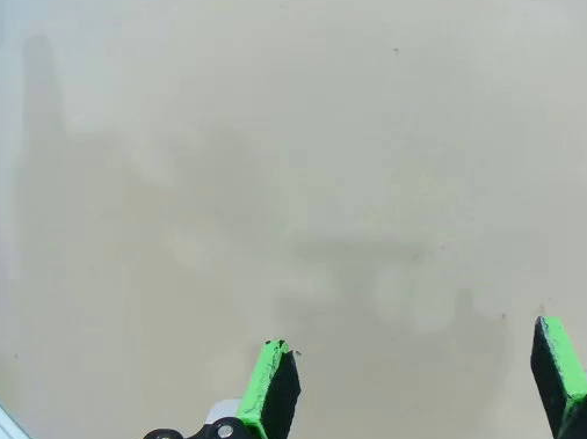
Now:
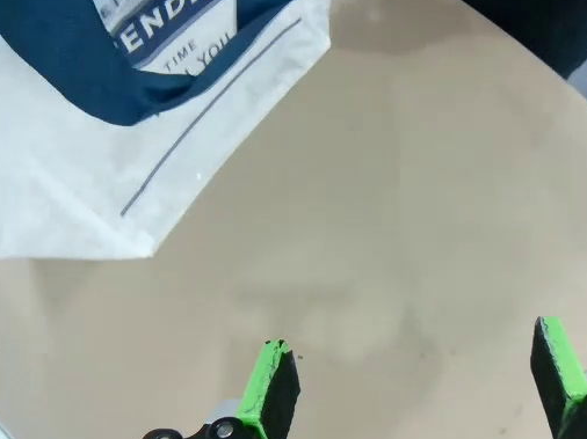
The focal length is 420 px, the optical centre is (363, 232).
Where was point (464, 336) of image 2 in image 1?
[551, 290]
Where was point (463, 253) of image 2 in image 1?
[542, 188]
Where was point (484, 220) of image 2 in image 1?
[562, 148]
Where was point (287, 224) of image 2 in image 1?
[326, 170]
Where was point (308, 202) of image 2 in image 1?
[349, 141]
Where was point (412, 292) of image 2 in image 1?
[486, 240]
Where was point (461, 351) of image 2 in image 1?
[548, 308]
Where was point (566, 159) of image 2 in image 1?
out of view
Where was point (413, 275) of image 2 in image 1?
[486, 219]
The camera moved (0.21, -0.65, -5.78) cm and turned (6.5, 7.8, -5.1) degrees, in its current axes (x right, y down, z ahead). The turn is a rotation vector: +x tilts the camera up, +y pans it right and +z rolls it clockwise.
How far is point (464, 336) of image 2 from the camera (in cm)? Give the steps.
Match in image 1: (551, 290)
Lens distortion: too large to triangulate
Depth by eye ≈ 31.8 cm
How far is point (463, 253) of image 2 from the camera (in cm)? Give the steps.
Match in image 1: (542, 188)
Lens distortion: too large to triangulate
Depth by eye ≈ 33.3 cm
